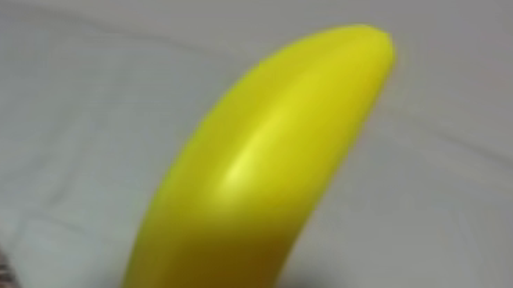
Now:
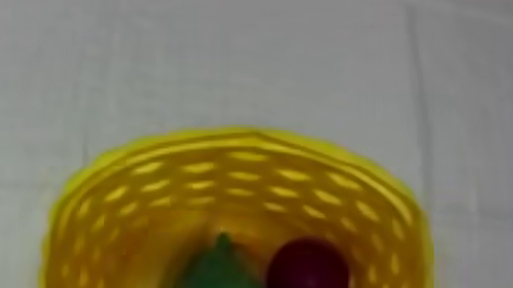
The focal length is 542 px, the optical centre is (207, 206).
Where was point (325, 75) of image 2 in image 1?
[481, 256]
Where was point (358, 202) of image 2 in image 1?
out of view
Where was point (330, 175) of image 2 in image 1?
out of view
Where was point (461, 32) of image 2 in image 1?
out of view
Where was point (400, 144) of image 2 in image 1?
out of view
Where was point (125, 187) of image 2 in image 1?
out of view
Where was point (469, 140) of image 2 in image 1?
out of view
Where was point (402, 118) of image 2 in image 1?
out of view
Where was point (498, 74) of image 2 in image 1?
out of view
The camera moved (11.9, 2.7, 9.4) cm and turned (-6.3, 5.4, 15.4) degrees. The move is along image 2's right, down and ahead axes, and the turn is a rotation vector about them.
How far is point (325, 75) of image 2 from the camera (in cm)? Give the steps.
Same point in image 1: (481, 256)
Lens distortion: too large to triangulate
Depth by eye ~ 37.1 cm
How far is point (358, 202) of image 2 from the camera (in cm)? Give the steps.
Same point in image 1: out of view, so can't triangulate
Depth by eye ~ 26.8 cm
